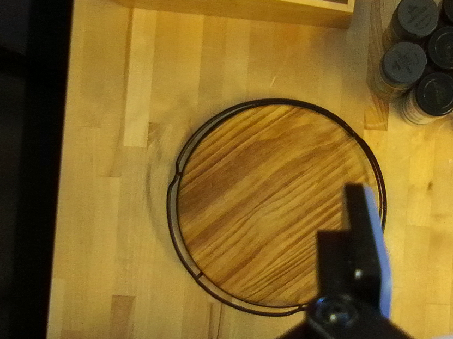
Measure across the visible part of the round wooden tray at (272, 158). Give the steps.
Real size ~ 24.5 cm
Opposite edges: (193, 276), (345, 123)
Size in the image = sqrt((345 - 193)**2 + (276 - 123)**2) = 216 px
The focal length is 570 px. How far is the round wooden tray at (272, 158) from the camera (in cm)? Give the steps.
Depth = focal length * real size / size in the image = 570 * 24.5 / 216 = 64.7 cm
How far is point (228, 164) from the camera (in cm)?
64.9
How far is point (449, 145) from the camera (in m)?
0.669
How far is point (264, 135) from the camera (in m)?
0.649
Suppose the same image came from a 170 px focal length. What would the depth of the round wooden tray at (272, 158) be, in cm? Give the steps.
Depth = focal length * real size / size in the image = 170 * 24.5 / 216 = 19.3 cm
